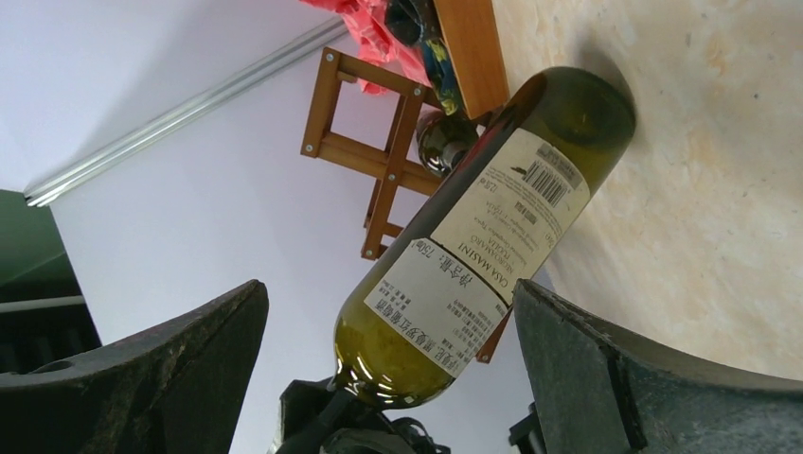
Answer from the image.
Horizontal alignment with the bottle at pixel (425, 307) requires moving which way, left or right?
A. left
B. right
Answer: B
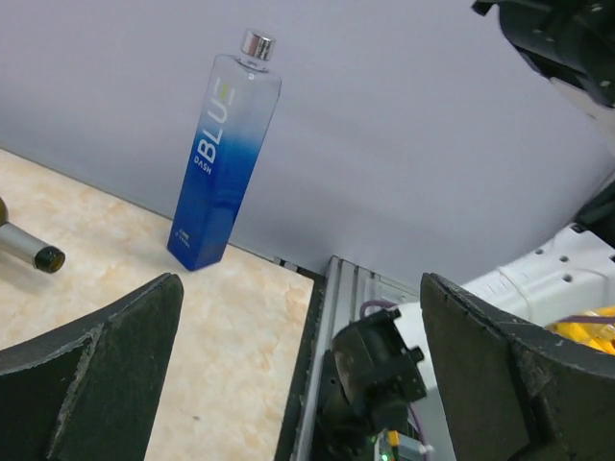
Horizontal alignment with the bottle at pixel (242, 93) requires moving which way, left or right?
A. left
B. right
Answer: A
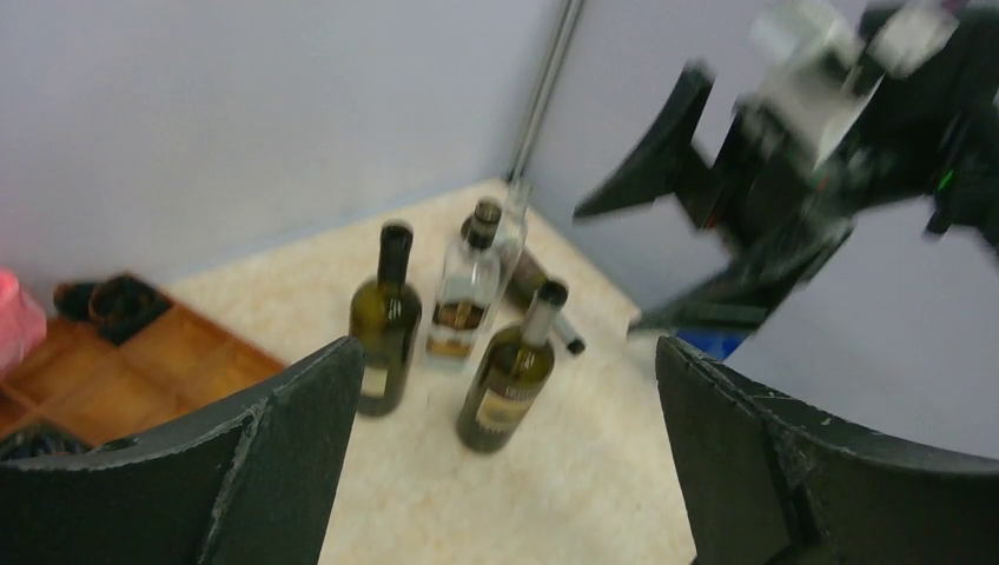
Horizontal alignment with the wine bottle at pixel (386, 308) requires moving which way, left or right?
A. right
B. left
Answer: B
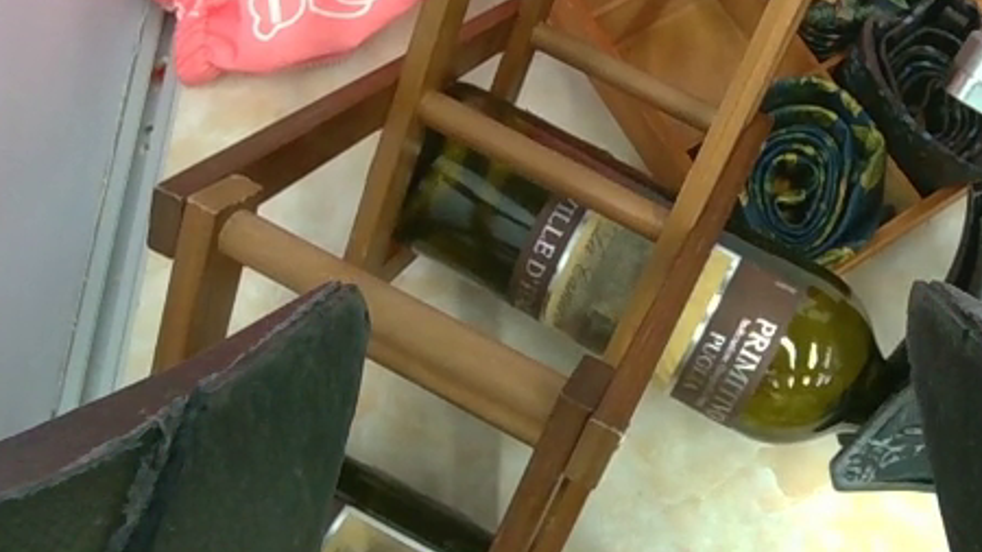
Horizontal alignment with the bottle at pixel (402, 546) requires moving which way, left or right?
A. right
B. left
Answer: B
